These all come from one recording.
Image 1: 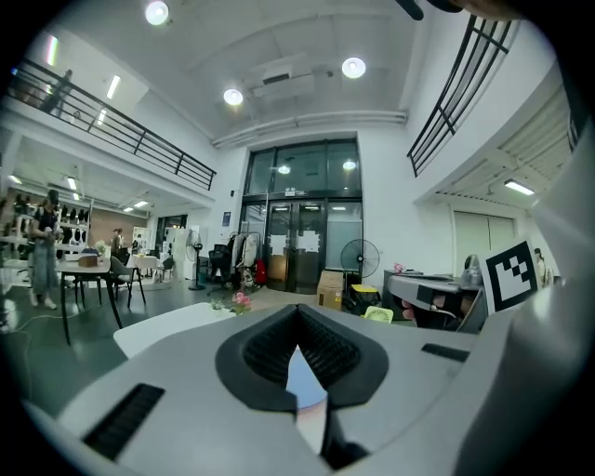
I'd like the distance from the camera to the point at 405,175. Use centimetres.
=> 320 cm
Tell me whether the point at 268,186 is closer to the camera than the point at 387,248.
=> No
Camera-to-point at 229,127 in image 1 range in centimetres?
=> 485 cm
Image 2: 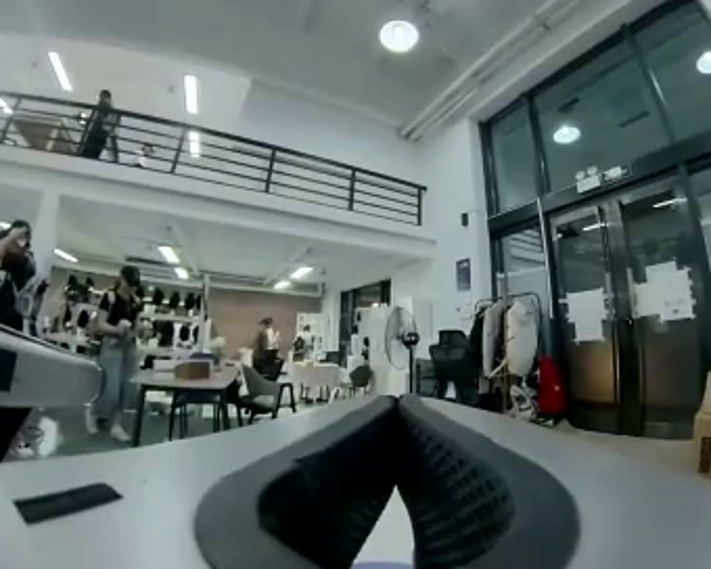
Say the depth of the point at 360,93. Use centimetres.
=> 570 cm
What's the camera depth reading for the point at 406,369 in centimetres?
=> 538 cm
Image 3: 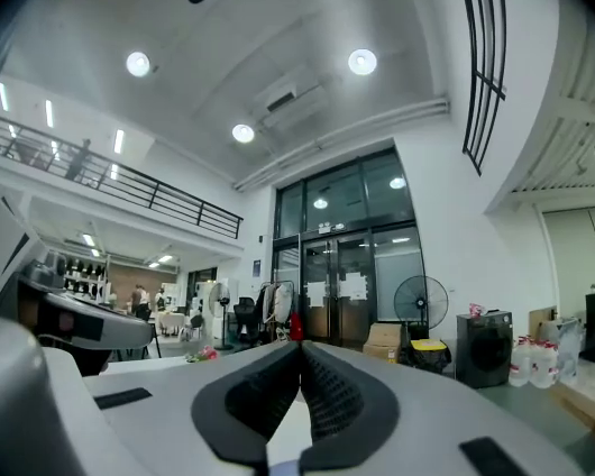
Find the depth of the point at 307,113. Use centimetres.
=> 415 cm
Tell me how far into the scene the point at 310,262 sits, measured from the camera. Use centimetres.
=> 443 cm
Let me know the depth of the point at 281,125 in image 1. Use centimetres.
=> 408 cm
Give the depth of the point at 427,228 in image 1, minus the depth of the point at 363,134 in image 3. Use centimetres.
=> -120 cm
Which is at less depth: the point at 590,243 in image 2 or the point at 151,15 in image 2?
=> The point at 590,243 in image 2
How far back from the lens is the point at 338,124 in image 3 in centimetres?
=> 459 cm
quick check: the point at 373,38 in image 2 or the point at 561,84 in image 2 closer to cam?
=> The point at 561,84 in image 2
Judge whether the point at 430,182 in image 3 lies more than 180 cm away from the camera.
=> Yes
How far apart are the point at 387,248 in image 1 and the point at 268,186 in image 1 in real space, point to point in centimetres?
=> 412 cm
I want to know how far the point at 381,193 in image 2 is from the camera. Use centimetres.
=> 580 cm
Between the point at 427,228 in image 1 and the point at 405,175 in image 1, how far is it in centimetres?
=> 156 cm
